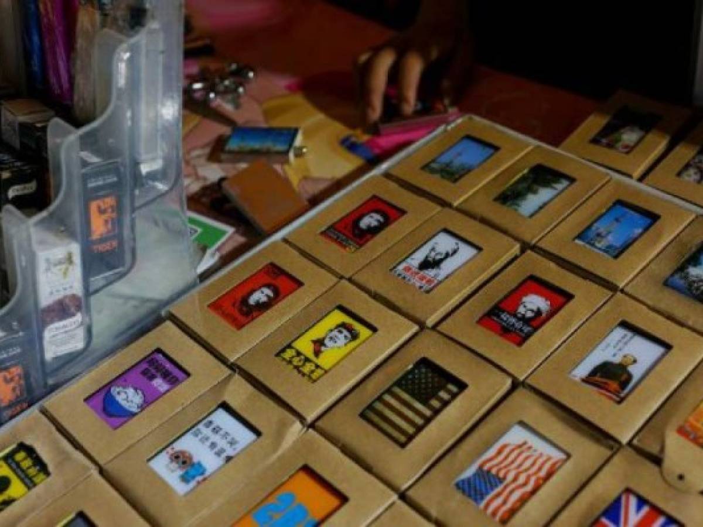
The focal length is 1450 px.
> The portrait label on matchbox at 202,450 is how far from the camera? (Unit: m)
0.721m
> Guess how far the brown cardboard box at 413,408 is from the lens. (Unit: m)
0.726m
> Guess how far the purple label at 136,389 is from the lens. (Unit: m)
0.749m
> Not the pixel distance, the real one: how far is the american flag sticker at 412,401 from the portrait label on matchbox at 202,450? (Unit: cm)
10.8cm
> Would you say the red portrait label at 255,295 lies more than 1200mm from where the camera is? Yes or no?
no
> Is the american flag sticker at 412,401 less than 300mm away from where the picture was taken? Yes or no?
no
